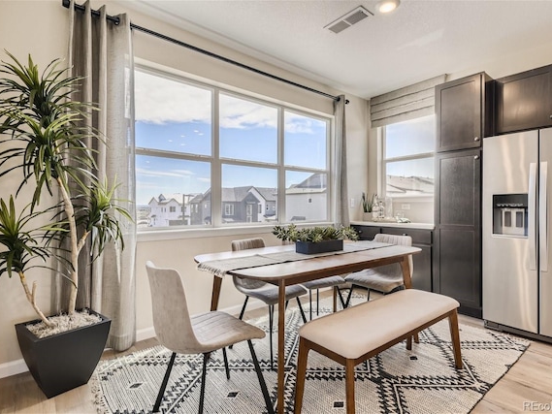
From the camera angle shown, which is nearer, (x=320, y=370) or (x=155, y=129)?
(x=320, y=370)

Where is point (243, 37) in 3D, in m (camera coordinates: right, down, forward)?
(-0.32, -1.62, 3.07)

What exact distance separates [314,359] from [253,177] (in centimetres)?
201

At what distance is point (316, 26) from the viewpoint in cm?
288

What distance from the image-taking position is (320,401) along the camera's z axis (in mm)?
1834

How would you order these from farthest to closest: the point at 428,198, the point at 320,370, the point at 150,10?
the point at 428,198 → the point at 150,10 → the point at 320,370

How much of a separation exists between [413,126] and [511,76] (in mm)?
1317

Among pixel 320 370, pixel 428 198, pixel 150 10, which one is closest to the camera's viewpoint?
pixel 320 370

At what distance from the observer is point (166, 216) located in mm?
2956

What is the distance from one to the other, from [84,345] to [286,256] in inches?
53.4

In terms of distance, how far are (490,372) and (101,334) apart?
2550 millimetres

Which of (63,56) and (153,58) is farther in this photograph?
(153,58)

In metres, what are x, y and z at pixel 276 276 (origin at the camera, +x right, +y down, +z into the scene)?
(0.00, 0.35, 1.63)

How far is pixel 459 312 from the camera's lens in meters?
3.37

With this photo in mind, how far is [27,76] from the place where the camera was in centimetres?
185

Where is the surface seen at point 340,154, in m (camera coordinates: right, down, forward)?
(0.86, -0.70, 4.29)

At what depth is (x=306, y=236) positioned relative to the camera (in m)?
2.33

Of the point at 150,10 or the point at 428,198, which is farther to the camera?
the point at 428,198

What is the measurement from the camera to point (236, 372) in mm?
2155

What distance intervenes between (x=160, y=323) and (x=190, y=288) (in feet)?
4.76

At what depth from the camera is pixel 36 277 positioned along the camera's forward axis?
7.21 ft

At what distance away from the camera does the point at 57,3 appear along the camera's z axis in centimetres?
227

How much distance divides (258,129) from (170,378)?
2620 millimetres
